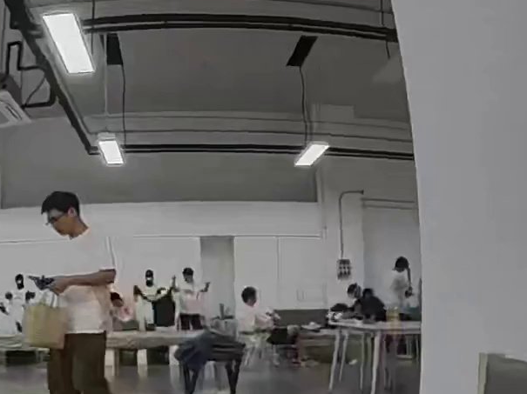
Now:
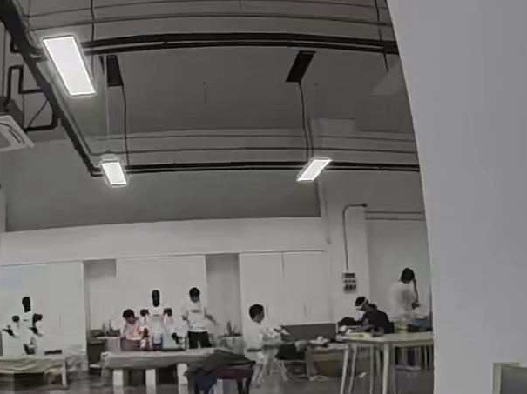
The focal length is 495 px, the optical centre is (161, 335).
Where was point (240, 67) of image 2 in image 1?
[241, 50]
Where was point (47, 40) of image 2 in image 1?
[47, 17]
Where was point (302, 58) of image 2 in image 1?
[304, 43]
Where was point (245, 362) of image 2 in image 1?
[235, 344]
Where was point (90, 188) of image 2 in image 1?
[86, 166]
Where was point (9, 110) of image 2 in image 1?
[7, 86]
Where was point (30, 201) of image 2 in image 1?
[26, 178]
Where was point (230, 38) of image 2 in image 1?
[231, 21]
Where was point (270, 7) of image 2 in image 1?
out of view
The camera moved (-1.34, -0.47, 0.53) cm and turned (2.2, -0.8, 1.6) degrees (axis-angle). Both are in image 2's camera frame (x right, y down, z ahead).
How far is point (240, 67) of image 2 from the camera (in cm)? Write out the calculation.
Match in image 1: (241, 50)
Lens distortion: too large to triangulate
Depth ≈ 783.7 cm
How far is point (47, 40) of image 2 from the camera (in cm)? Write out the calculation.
Match in image 1: (47, 17)
Lens distortion: too large to triangulate
Depth ≈ 376.9 cm
